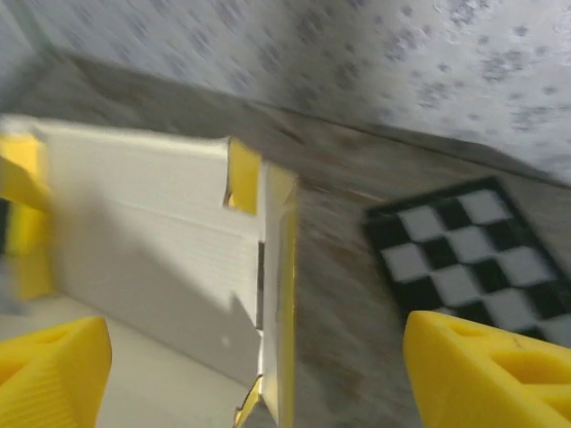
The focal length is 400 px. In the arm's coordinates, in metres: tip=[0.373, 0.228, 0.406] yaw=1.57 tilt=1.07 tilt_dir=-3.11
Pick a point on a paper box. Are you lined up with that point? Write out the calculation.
Paper box: at (162, 233)
Going straight down, the gripper lands at: (275, 409)
Gap right in the image: about -0.062 m
Gap up in the image: about 0.090 m
Image right, in the arm's axes = (cos(yaw), sin(yaw)) = (cos(1.57), sin(1.57)) = (0.001, 1.000)
Image up, in the arm's axes = (-sin(yaw), cos(yaw)) = (-1.000, 0.001)
Move = gap right * image right + gap up * image up = -0.062 * (0.001, 1.000) + 0.090 * (-1.000, 0.001) = (-0.090, -0.062) m
Target = tip + move = (0.373, 0.228) + (-0.090, -0.062) = (0.283, 0.166) m
Length of the move = sqrt((-0.090)^2 + (-0.062)^2) = 0.109 m
Lined up (within 0.02 m)? 0.109 >= 0.02, so no
